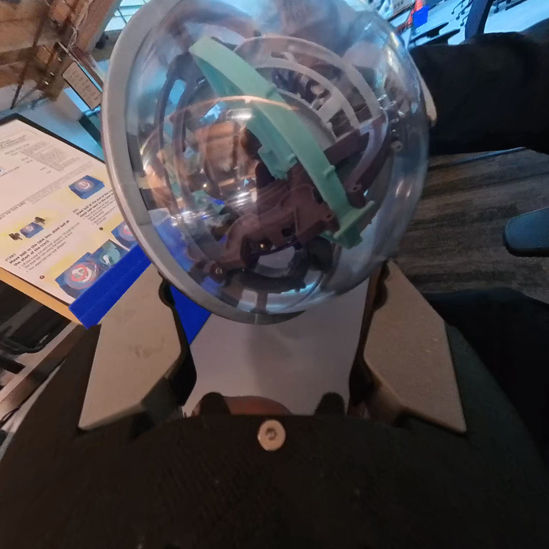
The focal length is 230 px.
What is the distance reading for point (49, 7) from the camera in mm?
3429

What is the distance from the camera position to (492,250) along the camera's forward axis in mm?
1032

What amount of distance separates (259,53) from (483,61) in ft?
0.971

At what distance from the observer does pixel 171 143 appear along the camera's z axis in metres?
0.079

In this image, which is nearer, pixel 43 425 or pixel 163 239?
pixel 43 425

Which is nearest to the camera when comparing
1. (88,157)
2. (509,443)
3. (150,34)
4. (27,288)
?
(509,443)

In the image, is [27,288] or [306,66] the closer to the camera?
[306,66]

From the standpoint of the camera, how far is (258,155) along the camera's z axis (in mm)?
78

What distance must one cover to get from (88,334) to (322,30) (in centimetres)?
13.1

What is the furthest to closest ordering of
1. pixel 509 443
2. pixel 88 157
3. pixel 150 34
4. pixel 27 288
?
1. pixel 88 157
2. pixel 27 288
3. pixel 150 34
4. pixel 509 443

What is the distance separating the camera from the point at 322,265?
93 millimetres

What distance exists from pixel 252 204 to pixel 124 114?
1.95 inches

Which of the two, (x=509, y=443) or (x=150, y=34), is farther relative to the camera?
(x=150, y=34)

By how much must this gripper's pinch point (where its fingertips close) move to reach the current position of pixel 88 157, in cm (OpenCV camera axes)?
(-41.9, -24.9, 36.8)

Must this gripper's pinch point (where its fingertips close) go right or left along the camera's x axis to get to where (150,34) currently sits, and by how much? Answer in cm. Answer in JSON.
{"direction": "left", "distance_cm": 4.1}

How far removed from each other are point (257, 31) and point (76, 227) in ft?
1.754

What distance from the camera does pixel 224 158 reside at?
79 mm

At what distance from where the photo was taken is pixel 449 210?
1.311 metres

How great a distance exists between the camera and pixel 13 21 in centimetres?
370.2

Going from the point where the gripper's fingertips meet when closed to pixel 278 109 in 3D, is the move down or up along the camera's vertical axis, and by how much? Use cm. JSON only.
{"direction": "up", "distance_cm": 3.5}

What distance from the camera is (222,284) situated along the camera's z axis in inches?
3.60

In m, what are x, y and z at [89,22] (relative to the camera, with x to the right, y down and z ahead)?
(-3.179, -4.346, 3.967)

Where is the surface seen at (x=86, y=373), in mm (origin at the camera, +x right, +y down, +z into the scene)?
(-54, 28, 66)

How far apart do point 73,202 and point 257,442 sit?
606mm

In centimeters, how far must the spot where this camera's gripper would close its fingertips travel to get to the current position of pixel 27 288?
48.3

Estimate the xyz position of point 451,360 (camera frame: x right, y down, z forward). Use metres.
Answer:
(0.053, 0.026, 0.070)

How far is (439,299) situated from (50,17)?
685.6 cm
